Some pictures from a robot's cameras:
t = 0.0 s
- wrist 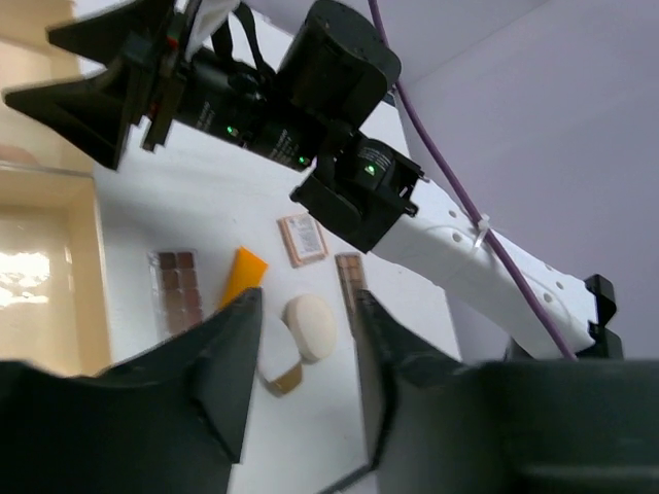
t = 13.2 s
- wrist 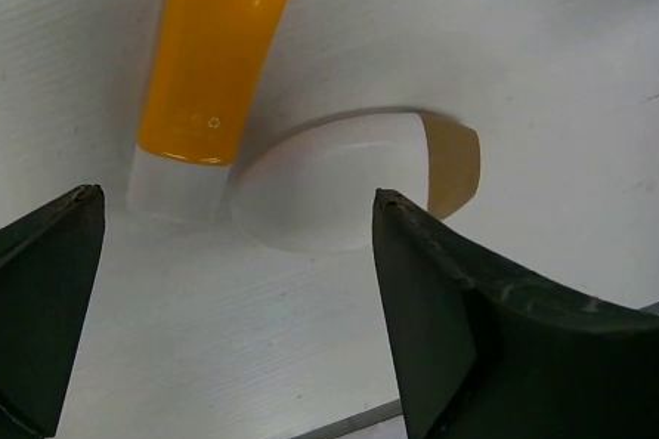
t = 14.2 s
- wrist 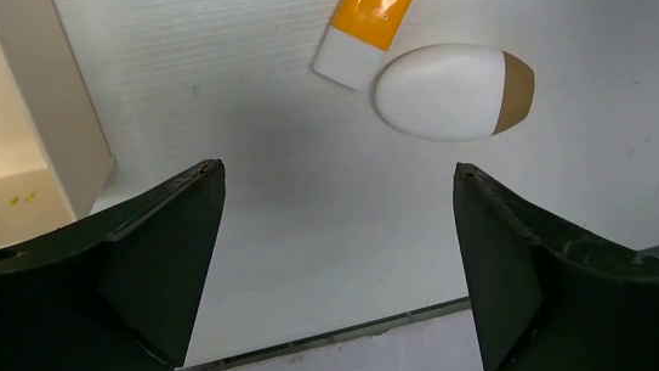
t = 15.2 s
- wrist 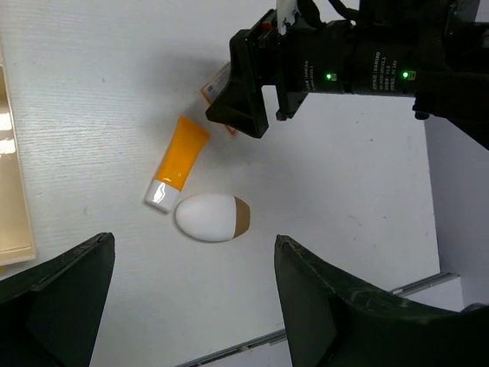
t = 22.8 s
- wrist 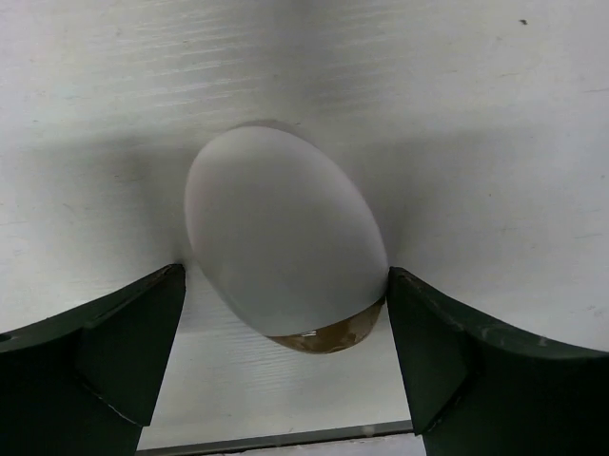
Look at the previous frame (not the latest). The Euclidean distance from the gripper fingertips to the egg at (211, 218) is 27 cm.
